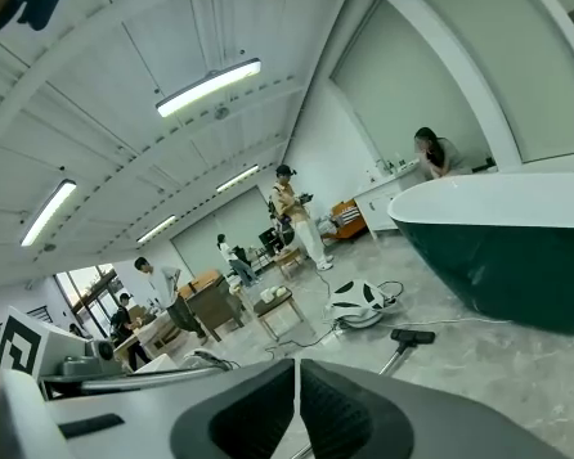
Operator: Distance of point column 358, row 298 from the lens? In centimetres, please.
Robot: 123 centimetres
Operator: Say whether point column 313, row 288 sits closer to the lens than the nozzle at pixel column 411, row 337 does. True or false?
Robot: false
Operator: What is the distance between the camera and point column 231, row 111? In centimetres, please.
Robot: 269 centimetres
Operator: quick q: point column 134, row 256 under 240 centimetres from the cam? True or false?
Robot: false
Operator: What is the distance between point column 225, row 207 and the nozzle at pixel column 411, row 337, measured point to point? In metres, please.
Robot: 5.22 metres
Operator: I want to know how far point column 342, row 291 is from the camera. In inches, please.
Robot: 54 inches
